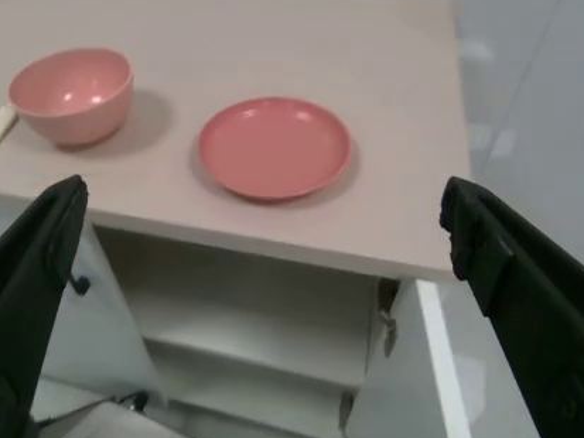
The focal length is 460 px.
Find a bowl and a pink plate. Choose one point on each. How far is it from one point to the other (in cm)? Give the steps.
Bowl: at (72, 88), depth ≈ 59.1 cm
Pink plate: at (273, 140), depth ≈ 53.5 cm
Gap across the image ≈ 26.3 cm
Depth gap = 59.1 − 53.5 = 5.6 cm
Straight-line distance = √(gap across the image² + depth gap²) = √(26.3² + 5.6²) = 26.9 cm
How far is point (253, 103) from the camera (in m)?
0.56
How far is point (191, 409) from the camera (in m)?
1.08
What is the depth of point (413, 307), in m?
0.42
